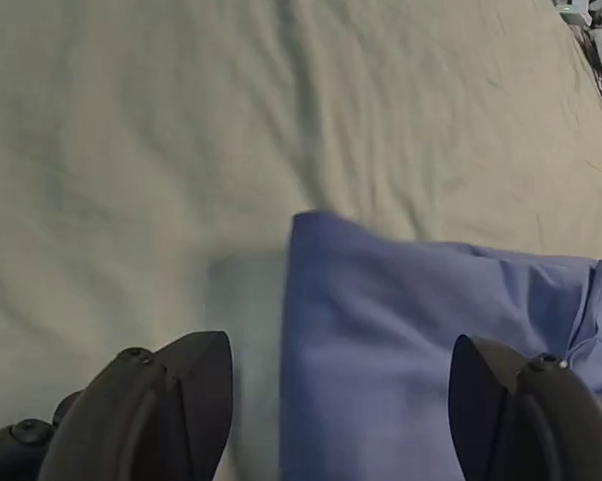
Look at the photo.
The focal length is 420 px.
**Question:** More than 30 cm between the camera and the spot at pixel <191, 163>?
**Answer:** no

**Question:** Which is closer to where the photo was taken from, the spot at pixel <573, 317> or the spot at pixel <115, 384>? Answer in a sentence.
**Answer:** It looks like the spot at pixel <115, 384> is nearer.

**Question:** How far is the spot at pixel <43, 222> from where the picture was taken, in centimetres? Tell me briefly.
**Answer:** Roughly 12.1 cm.

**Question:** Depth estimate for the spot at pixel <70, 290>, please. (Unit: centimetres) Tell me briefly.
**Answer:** 12.2 cm or so.

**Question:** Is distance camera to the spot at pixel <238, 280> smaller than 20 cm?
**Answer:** yes

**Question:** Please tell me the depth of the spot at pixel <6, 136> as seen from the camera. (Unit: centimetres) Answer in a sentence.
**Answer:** It's 11.8 cm away.

